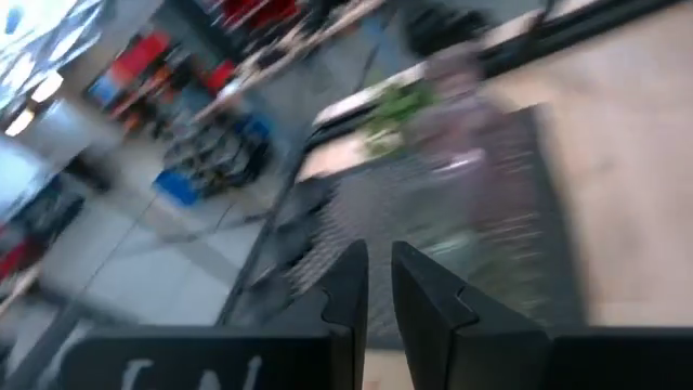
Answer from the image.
### How far off is the tray at (455, 217) from the hand's fingertips in millimetres? Just the number.
187

